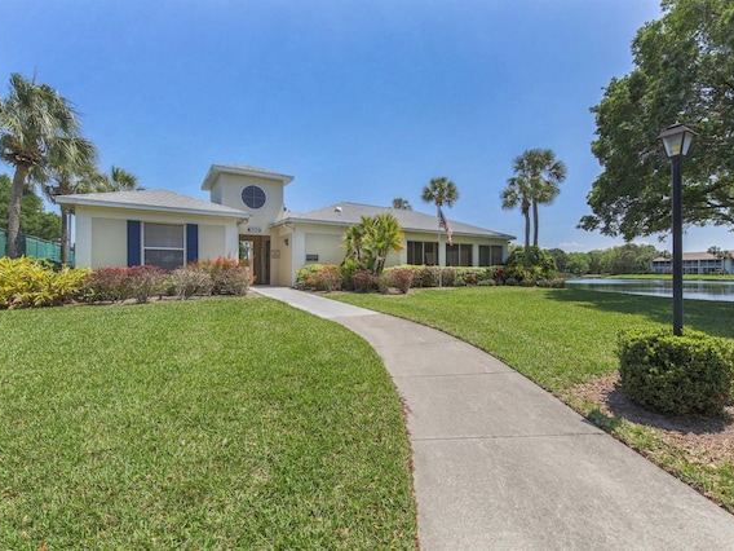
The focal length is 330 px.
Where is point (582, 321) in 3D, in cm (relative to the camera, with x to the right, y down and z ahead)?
(546, 117, 868)

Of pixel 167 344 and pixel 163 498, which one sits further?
pixel 167 344

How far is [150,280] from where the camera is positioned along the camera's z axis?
9.34 m

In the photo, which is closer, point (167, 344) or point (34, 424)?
point (34, 424)

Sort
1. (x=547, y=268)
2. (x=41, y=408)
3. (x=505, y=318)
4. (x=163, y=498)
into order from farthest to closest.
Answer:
(x=547, y=268), (x=505, y=318), (x=41, y=408), (x=163, y=498)

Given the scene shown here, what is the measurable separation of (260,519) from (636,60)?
20.3 m

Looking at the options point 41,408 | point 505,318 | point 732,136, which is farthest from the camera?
point 732,136

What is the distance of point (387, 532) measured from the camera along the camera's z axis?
6.27ft

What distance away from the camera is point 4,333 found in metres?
5.48

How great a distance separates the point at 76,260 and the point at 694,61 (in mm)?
20876

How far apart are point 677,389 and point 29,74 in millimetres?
18271

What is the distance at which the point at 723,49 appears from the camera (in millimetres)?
10619

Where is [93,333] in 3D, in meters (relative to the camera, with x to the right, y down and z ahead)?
(-4.89, 1.02, 5.66)

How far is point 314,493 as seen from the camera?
2184mm

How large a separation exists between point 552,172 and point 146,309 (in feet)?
83.1

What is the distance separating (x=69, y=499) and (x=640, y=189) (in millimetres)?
18127

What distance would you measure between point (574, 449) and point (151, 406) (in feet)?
13.0

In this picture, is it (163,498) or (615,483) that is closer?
(163,498)

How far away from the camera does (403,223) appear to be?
64.9ft

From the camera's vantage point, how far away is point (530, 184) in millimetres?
22857

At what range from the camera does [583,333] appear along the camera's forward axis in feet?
23.9

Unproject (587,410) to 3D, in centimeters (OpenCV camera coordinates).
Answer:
(232, 143, 360)

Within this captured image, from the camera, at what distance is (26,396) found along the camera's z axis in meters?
3.33
